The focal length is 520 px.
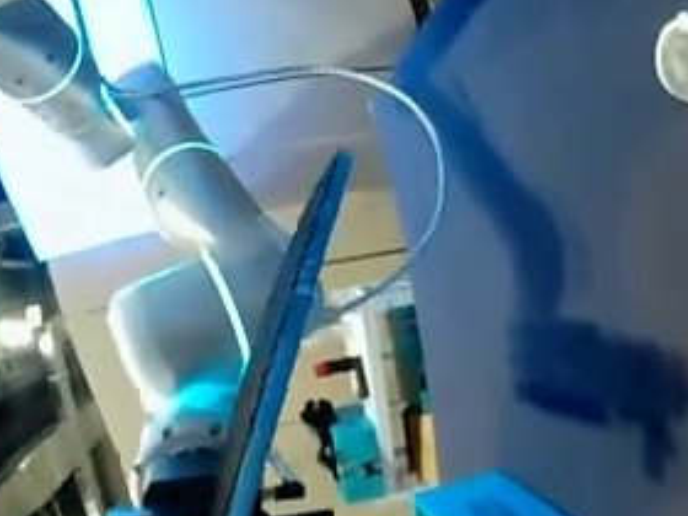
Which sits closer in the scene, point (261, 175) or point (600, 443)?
point (600, 443)

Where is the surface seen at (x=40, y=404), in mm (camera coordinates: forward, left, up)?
(5103, 3501, -1606)

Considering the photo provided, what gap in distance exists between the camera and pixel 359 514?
8.467ft

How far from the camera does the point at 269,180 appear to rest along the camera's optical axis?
213.9cm

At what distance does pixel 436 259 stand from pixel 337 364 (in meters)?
1.248

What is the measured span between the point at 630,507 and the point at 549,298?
0.761 feet

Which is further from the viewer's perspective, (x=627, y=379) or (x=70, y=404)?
(x=70, y=404)

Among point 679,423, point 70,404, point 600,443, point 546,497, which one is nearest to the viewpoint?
point 679,423

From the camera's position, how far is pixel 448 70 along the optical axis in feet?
2.187

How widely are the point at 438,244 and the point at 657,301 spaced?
1.578 ft

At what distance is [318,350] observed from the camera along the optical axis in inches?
92.31

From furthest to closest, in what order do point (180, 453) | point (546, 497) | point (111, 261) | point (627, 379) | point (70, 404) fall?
point (70, 404) → point (111, 261) → point (546, 497) → point (627, 379) → point (180, 453)

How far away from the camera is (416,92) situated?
0.797m

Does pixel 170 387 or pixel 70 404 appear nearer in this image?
pixel 170 387

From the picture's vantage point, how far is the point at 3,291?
16.067ft

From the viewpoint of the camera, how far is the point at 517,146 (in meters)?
0.547

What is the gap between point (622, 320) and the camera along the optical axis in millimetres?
413

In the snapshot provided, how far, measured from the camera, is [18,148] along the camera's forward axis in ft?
4.759

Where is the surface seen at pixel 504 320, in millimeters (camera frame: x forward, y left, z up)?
(645, -208, -73)

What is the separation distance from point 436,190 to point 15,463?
5.535 m

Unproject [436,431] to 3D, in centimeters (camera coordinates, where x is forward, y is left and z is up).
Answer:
(97.5, -18.9, -33.2)

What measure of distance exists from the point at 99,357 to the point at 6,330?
3747 millimetres

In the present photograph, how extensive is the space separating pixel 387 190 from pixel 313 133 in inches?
16.13
